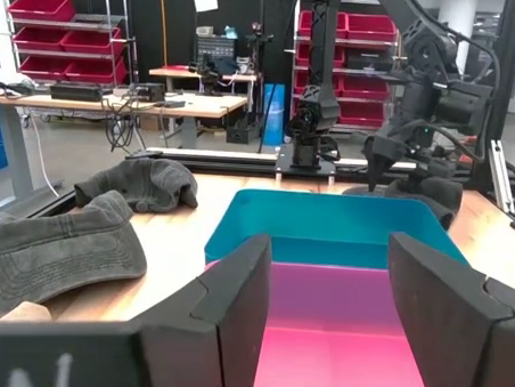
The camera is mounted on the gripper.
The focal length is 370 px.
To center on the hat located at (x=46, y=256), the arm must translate left.
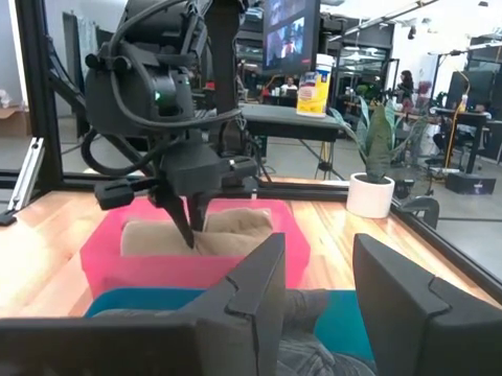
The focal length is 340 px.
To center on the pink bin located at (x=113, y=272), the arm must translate left.
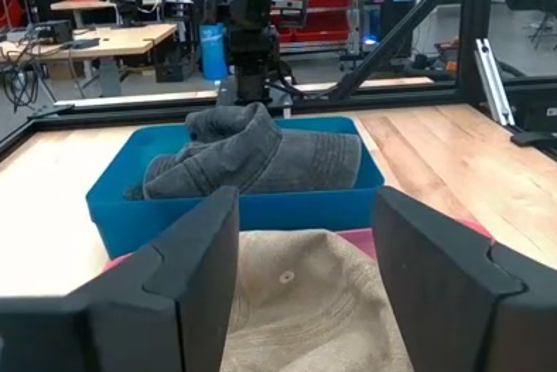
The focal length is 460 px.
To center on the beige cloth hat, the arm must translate right.
